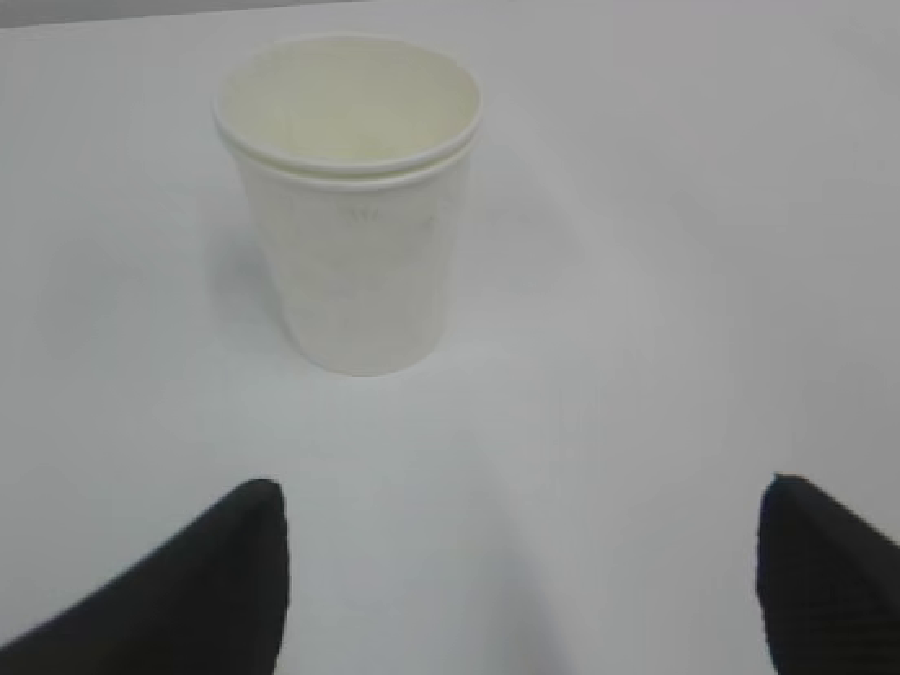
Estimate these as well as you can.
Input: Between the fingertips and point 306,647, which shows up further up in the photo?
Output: The fingertips
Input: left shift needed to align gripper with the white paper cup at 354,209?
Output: Yes
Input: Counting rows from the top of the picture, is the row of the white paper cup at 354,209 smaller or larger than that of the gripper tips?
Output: Smaller
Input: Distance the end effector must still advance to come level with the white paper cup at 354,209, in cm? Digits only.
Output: 9.8
